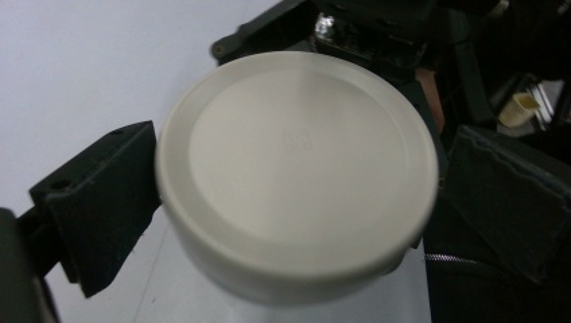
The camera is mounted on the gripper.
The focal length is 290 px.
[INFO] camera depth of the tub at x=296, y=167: 0.076 metres
